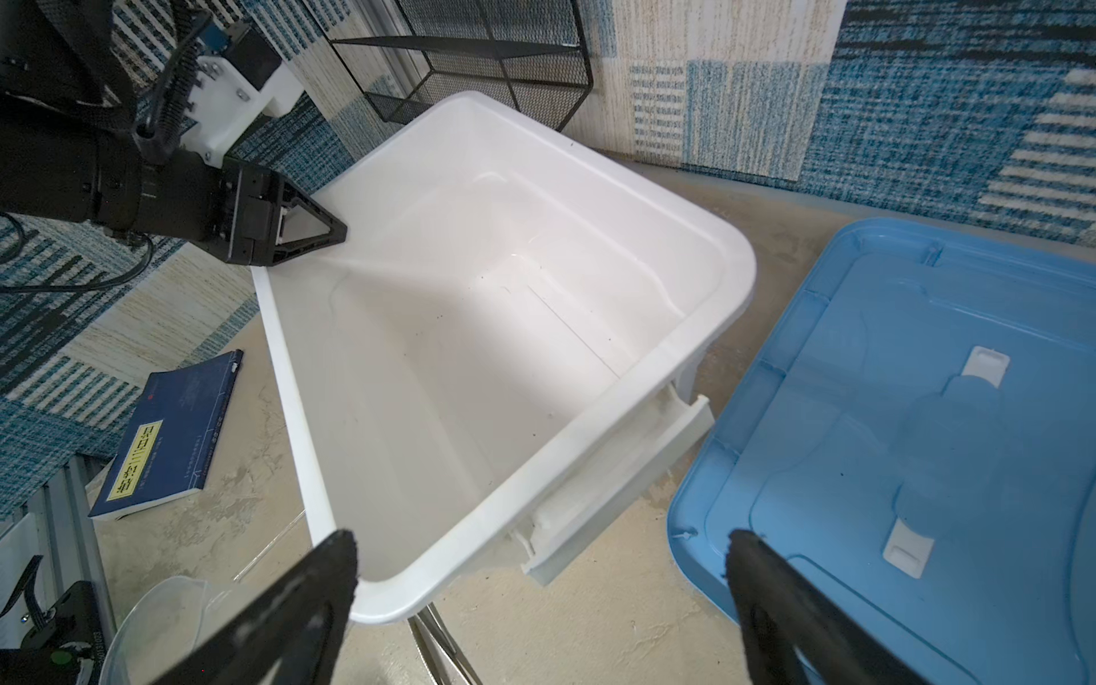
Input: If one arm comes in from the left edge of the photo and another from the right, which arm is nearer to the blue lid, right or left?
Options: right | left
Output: right
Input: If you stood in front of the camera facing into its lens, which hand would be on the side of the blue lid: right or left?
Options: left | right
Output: left
